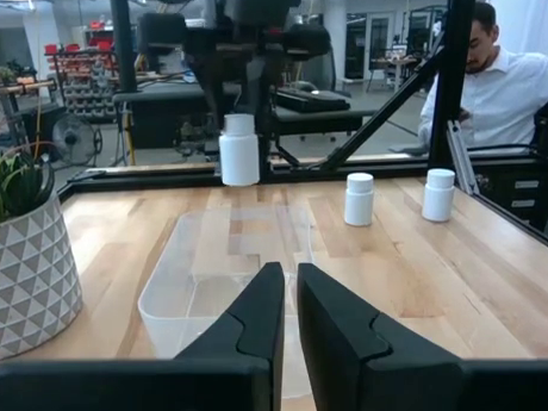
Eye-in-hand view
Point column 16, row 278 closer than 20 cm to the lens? Nope.
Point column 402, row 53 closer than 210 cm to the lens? Nope.
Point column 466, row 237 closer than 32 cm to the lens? Nope.
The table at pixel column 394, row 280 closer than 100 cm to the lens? Yep.
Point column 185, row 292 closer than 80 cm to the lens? Yep.
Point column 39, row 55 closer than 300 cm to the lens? Nope.
